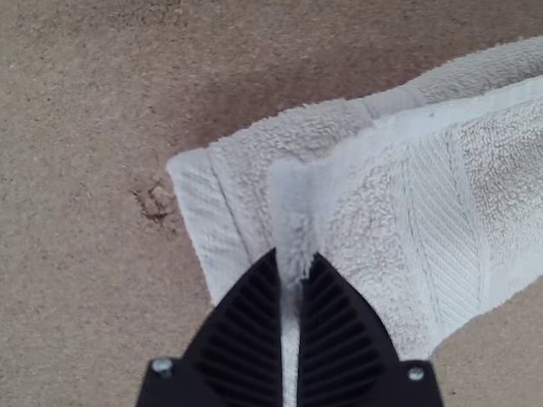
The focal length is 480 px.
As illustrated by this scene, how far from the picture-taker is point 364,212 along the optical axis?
0.148 metres

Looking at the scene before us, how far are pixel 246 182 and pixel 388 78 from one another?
0.234 ft

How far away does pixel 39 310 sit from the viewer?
15.5 cm

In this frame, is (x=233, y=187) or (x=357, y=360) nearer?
(x=357, y=360)

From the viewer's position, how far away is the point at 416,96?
0.152 meters

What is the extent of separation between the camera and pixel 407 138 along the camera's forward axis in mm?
146

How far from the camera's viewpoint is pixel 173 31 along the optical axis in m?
0.157

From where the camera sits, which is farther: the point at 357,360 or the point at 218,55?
the point at 218,55

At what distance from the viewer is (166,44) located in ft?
0.513

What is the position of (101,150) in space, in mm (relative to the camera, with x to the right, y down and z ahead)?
(-60, -19, 155)

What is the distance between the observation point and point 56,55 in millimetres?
150

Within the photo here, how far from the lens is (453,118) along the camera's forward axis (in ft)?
0.482

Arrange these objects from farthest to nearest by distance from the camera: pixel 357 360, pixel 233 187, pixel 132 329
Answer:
pixel 132 329 > pixel 233 187 > pixel 357 360

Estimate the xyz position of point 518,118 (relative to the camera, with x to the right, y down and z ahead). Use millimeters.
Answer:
(89, -31, 149)

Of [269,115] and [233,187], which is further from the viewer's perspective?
[269,115]

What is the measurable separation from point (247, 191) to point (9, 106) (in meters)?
0.099

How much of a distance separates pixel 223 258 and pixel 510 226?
103 mm

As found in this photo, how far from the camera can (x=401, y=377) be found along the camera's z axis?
3.13 inches

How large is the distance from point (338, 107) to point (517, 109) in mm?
67

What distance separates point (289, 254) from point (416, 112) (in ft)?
0.204

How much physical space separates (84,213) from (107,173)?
17 millimetres

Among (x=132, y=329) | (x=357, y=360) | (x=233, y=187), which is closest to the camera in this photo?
(x=357, y=360)

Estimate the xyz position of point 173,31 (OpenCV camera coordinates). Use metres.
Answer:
(-0.036, -0.062, 0.157)
